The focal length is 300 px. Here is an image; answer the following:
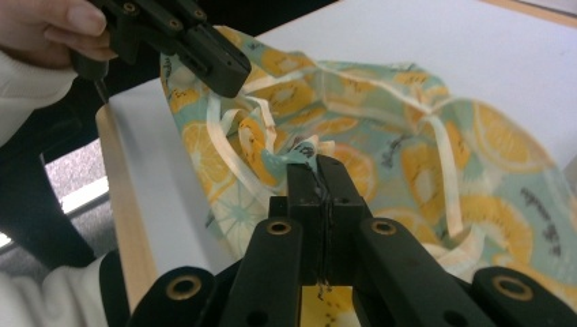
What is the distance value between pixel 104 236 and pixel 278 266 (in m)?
1.231

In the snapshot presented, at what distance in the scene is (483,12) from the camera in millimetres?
382

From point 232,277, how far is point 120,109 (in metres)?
0.384

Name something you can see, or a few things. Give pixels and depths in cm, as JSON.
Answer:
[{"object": "cloth", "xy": [316, 166], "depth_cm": 10.3}]

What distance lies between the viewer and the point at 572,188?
213 mm

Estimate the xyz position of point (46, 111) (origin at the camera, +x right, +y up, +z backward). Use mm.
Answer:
(-304, 67, -370)

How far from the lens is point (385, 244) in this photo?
65mm

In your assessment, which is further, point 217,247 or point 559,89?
point 559,89

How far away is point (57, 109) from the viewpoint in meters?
0.373

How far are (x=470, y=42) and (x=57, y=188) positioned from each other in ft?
4.978

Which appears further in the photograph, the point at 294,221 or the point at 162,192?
the point at 162,192

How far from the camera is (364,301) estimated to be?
71mm

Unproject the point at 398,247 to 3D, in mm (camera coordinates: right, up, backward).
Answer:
(24, -18, -64)

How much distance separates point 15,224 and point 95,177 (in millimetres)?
990

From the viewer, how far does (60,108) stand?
37.6 centimetres

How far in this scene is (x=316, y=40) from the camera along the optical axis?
15.88 inches

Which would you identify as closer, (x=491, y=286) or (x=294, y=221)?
(x=491, y=286)

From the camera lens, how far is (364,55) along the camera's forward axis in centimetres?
36.5
